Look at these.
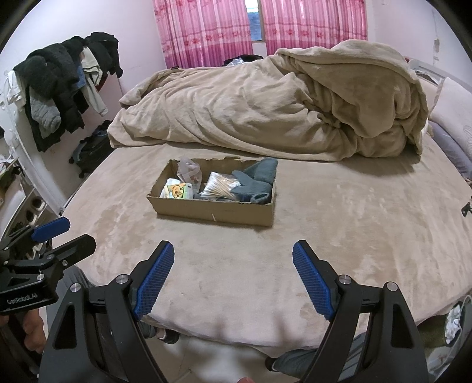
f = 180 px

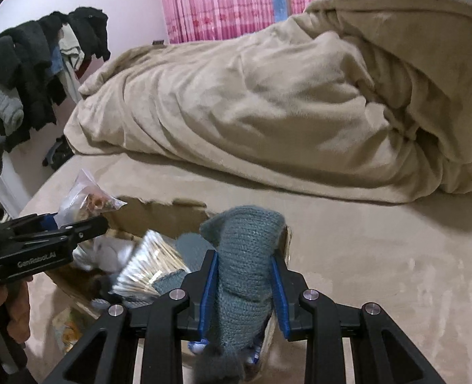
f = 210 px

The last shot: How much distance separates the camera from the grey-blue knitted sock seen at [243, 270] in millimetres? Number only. 110
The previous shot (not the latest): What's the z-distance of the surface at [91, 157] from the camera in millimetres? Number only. 1133
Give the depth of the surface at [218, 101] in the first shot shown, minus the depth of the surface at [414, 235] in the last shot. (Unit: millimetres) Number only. 294
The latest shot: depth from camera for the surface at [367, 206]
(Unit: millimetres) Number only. 252
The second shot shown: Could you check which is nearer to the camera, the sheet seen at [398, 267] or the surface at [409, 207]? sheet seen at [398, 267]
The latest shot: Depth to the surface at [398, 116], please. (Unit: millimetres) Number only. 228
